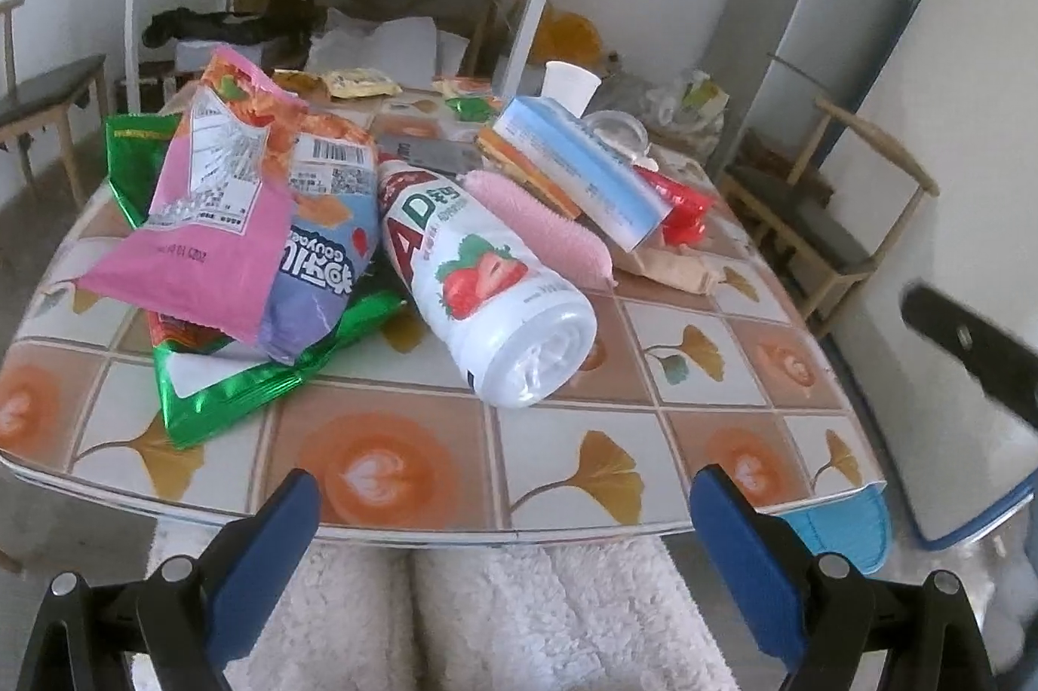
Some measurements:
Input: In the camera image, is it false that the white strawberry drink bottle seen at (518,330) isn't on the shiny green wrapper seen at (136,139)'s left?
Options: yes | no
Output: no
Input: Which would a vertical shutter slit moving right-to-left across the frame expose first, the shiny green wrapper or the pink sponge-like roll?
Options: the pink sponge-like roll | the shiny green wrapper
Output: the pink sponge-like roll
